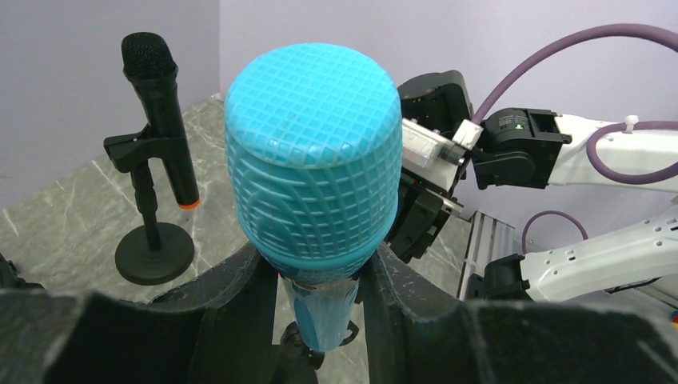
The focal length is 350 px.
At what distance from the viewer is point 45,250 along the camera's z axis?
0.499 meters

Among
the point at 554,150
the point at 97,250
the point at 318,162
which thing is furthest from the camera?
the point at 97,250

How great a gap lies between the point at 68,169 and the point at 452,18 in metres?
0.724

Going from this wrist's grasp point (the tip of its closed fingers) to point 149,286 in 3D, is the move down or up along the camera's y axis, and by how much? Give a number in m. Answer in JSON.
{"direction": "down", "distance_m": 0.116}

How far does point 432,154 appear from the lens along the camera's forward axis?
260 mm

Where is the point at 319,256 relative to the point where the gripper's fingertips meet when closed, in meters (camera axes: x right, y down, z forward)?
(0.002, -0.003, -0.067)

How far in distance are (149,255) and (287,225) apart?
525 mm

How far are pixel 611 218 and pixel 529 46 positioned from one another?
0.384m

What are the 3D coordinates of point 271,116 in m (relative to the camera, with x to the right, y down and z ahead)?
(-0.013, -0.015, 0.065)

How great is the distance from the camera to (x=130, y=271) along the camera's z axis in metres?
0.495

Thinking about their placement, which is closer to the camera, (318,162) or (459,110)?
(318,162)

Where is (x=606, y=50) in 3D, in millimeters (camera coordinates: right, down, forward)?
(420, -224, 535)

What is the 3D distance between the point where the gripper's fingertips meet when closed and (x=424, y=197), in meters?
0.169

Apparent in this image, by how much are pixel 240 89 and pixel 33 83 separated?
61.8cm

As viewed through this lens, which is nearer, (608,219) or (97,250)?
(97,250)

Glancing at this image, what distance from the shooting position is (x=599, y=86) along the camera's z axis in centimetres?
56.4

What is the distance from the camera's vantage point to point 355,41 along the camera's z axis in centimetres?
68.5

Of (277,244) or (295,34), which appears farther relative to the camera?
(295,34)

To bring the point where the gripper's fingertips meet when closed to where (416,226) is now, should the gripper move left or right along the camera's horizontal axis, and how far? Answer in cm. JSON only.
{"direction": "right", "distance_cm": 7.7}

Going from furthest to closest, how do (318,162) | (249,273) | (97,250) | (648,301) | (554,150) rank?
(648,301) → (97,250) → (554,150) → (249,273) → (318,162)

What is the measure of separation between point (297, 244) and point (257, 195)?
15 millimetres

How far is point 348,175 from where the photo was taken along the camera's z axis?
0.066 metres

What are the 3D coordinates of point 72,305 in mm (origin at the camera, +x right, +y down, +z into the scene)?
(-26, 11, 33)

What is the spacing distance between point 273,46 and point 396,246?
0.614 meters

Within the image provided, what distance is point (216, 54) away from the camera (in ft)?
2.707

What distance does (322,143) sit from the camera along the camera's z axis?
0.205 ft

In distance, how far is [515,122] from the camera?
1.140 feet
